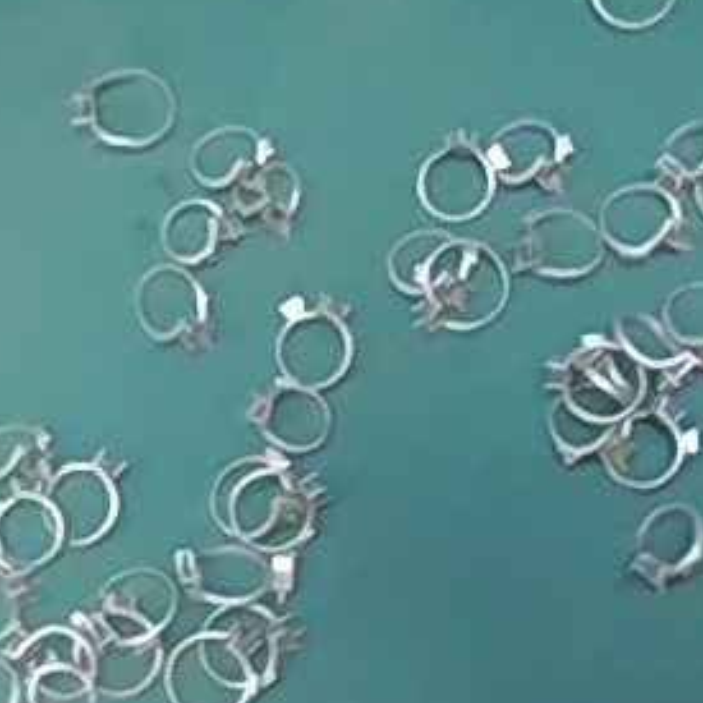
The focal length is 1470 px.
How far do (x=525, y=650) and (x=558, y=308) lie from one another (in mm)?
88

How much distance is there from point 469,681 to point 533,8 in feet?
0.601

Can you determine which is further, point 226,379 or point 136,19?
point 136,19

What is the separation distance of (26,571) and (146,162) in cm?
11.3

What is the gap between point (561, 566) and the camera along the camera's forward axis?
1.146 feet

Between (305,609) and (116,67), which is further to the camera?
(116,67)

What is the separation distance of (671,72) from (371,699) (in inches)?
7.20

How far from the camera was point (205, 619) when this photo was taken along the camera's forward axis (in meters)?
0.347

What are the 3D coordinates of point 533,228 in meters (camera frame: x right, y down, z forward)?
(0.047, -0.031, 0.381)

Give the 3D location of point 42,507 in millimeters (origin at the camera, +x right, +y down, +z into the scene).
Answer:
(-76, 38, 360)

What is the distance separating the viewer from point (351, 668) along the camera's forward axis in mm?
344

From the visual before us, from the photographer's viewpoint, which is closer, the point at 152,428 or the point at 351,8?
the point at 152,428

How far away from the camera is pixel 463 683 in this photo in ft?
1.127

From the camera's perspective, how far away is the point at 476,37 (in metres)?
0.404

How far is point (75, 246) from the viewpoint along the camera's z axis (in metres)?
0.388

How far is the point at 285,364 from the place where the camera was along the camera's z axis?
371 mm

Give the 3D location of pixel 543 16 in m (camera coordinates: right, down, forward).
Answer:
(0.052, -0.090, 0.405)

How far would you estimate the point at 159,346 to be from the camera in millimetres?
375

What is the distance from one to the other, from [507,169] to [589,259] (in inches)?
1.27

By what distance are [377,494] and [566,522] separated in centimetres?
4.7

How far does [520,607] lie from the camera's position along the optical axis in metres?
0.348
